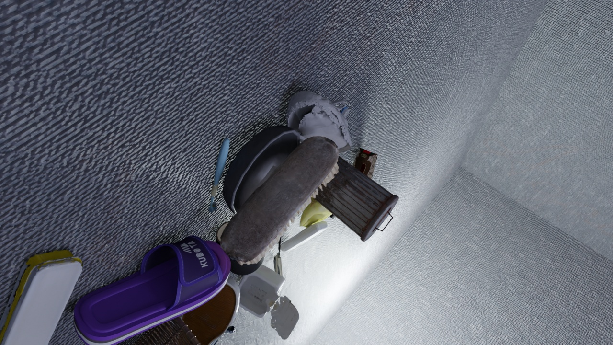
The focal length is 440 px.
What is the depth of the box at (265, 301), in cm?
106.4
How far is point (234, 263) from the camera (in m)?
0.820
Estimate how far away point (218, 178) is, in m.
0.709
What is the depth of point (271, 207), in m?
0.733
